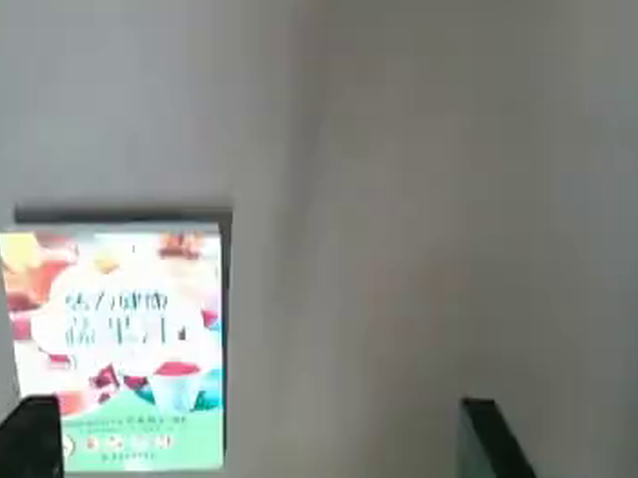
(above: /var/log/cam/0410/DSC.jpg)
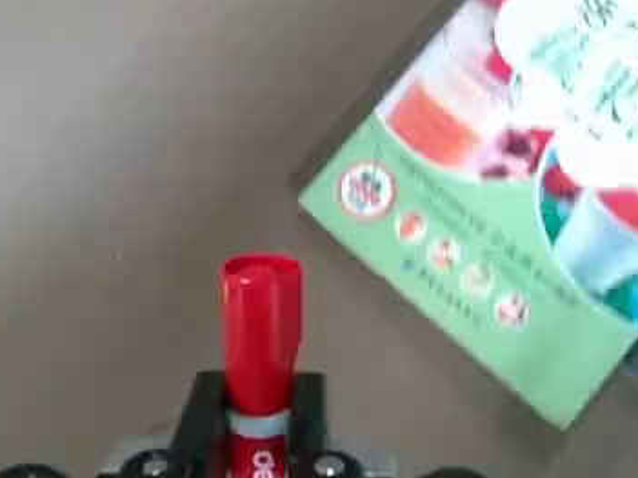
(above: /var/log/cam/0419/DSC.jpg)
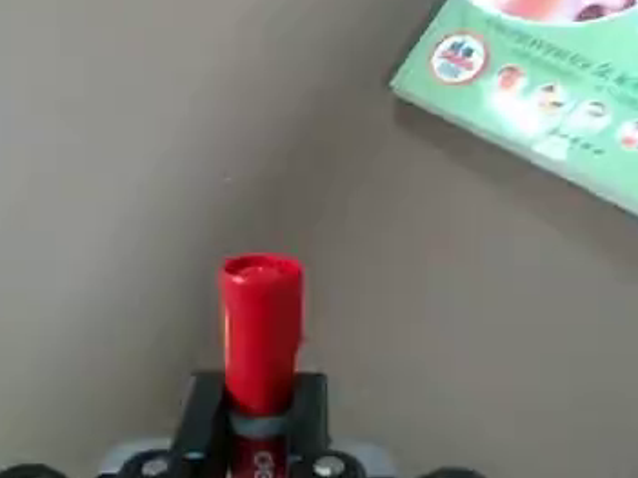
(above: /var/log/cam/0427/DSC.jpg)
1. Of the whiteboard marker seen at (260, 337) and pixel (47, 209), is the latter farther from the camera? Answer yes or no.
Yes.
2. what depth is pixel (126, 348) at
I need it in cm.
39 centimeters.
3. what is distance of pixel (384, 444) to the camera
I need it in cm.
33 centimeters.
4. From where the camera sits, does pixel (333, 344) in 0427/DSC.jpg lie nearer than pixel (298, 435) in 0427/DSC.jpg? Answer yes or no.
No.
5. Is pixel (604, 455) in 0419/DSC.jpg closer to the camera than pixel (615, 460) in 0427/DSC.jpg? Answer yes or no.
No.
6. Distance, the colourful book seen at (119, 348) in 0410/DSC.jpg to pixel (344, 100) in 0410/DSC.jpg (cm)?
28 centimeters.
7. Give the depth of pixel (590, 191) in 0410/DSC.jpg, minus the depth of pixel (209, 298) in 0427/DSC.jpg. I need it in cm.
25 centimeters.
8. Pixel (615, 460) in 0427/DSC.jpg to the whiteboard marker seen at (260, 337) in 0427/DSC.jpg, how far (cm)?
22 centimeters.
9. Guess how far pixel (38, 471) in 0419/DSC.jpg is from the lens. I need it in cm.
11 centimeters.
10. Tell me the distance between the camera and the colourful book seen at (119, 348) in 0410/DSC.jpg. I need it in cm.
60 centimeters.
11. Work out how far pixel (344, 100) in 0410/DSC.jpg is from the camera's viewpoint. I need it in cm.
57 centimeters.
